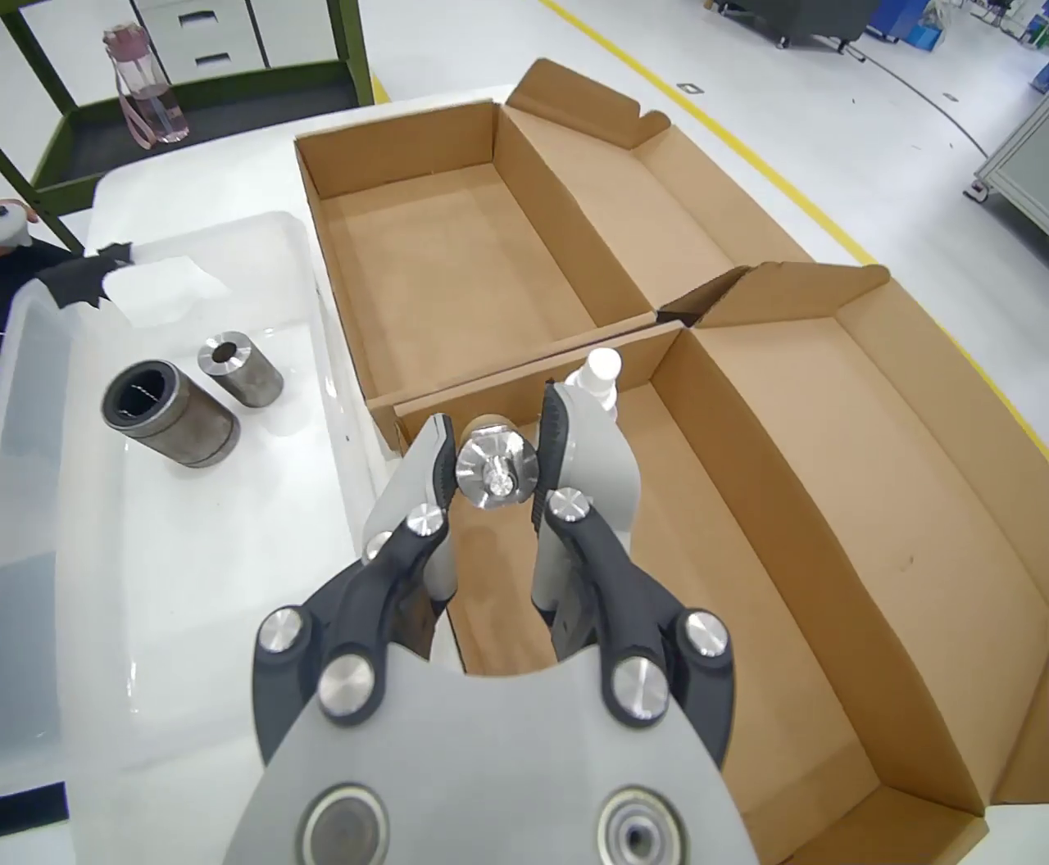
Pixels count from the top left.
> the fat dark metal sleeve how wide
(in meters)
0.051 meters
